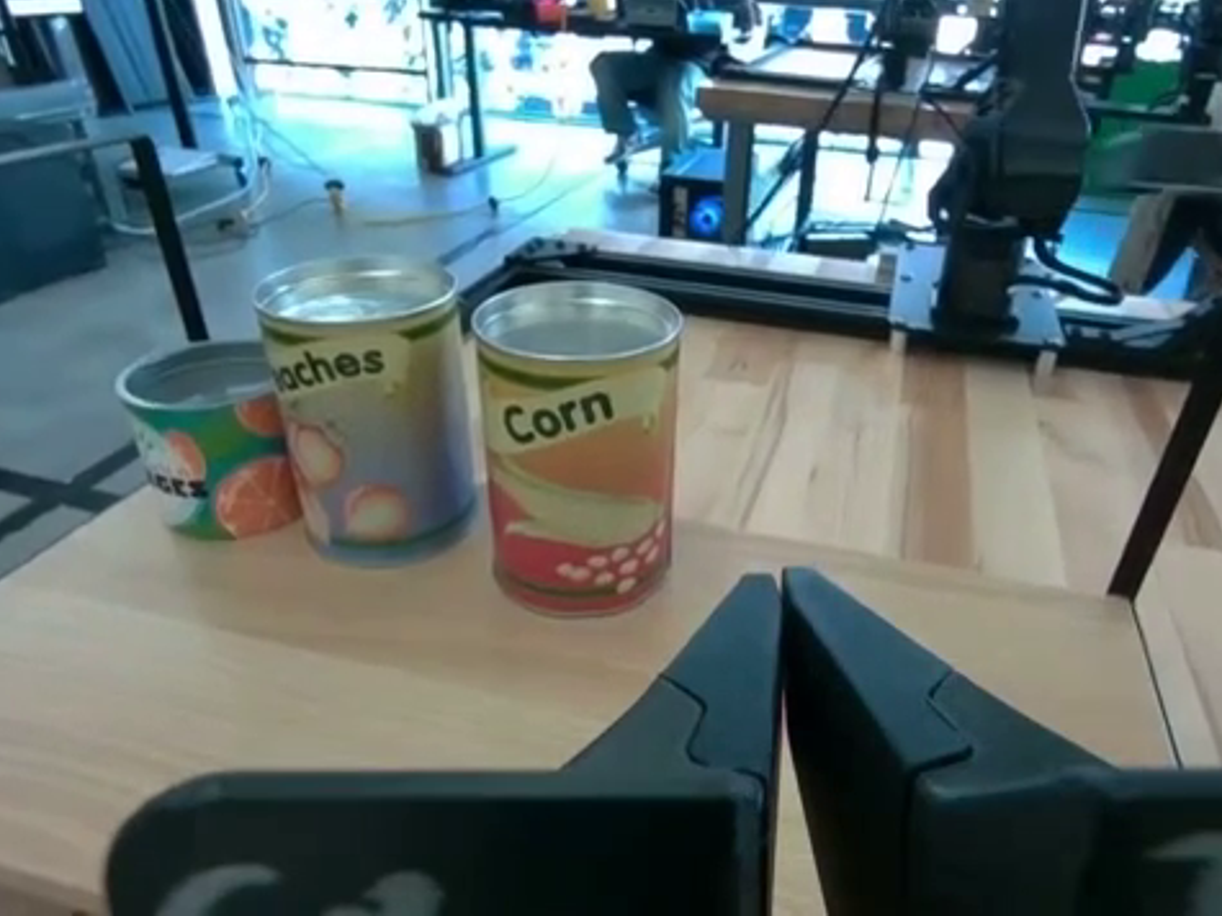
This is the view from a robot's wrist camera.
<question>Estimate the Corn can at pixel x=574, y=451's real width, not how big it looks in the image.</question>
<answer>around 0.061 meters</answer>
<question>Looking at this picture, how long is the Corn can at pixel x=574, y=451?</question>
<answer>around 0.115 meters</answer>
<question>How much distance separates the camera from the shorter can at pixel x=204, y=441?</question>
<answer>around 0.299 meters</answer>
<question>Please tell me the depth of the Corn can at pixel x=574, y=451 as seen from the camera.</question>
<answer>around 0.259 meters</answer>
